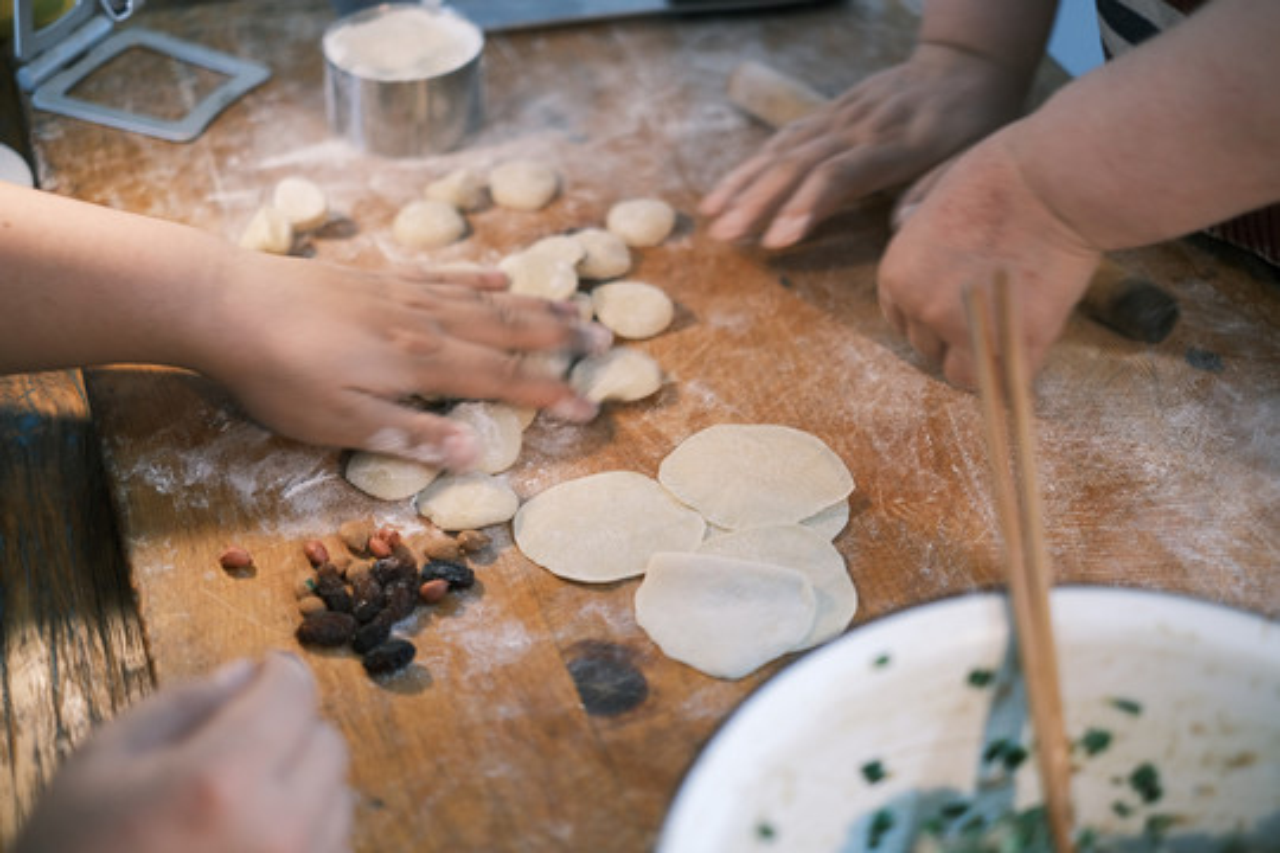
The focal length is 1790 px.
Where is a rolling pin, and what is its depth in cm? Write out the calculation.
Pixel: (1108, 280)
Opposite edges: (733, 72), (1169, 328)
Size in pixels = sqrt((1169 - 733)^2 + (328 - 72)^2) = 506 px
Real size: about 25.0 cm
Distance from the camera = focal length * real size / size in pixels = 1790 * 25.0 / 506 = 88.4 cm
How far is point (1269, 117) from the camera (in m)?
0.728
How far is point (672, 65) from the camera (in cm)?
110.4
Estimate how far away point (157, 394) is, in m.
0.846
